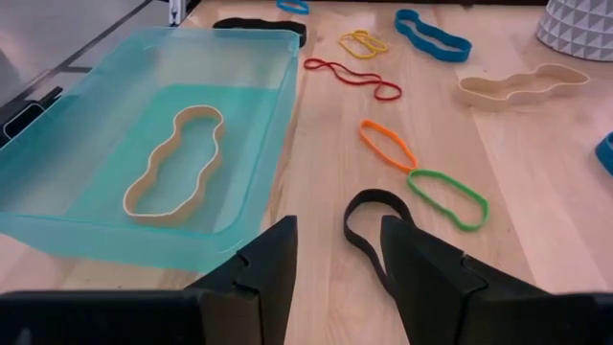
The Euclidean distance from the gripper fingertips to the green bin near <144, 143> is 276 mm.
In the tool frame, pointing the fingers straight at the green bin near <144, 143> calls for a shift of 178 mm left and 25 mm down.
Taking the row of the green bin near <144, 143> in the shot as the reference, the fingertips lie below it.
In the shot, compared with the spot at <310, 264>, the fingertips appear higher.
